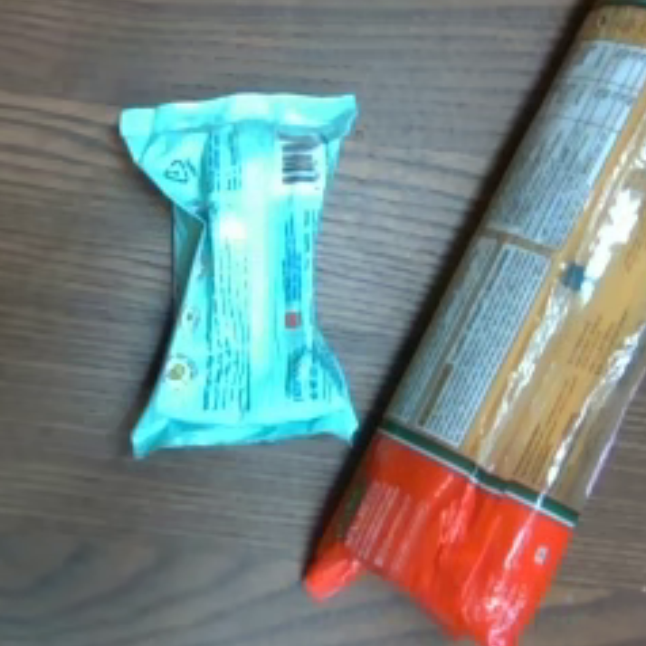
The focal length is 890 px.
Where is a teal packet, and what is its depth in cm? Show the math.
Location: (232, 153)
Endpoints: (238, 96), (250, 441)
Span in the image = √((250 − 238)² + (441 − 96)²) = 345 px
Real span ≈ 12.3 cm
Depth = focal length × real span ÷ span in the image = 890 × 12.3 ÷ 345 = 31.7 cm
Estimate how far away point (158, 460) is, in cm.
33.4
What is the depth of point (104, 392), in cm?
33.1
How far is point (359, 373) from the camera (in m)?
0.342
